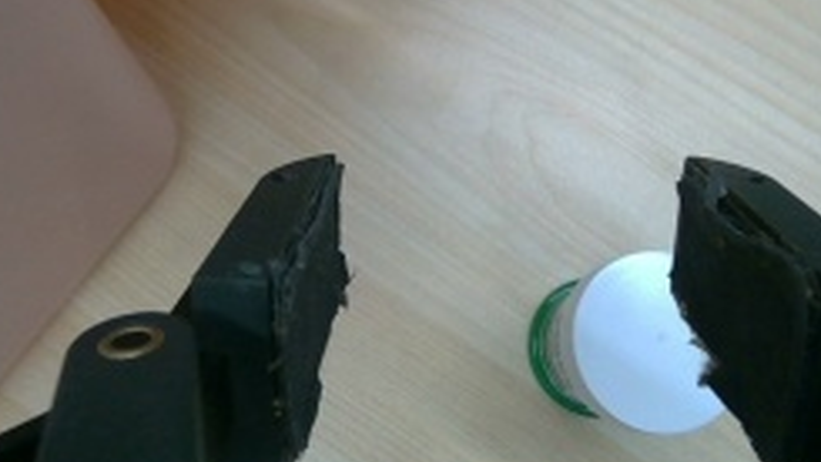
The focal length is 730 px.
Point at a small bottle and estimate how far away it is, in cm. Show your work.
Position in the image: (614, 356)
Opposite edges: (589, 276), (642, 431)
Size in the image = √((642 − 589)² + (431 − 276)²) = 164 px
Real size ≈ 3.4 cm
Distance = focal length × real size ÷ size in the image = 730 × 3.4 ÷ 164 = 15.1 cm
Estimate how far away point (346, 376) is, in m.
0.204
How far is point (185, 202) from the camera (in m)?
0.214
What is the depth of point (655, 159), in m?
0.229
